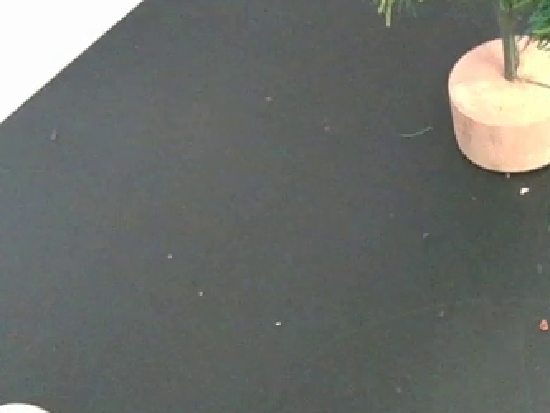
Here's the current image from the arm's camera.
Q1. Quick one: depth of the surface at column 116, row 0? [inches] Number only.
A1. 28.3

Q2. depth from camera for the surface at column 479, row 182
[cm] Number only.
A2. 47.1

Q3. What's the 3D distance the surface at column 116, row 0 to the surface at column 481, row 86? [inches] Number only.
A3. 16.8

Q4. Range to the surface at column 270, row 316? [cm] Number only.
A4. 46.0

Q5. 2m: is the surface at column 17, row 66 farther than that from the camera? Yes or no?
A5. no

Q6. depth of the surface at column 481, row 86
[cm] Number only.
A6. 45.4

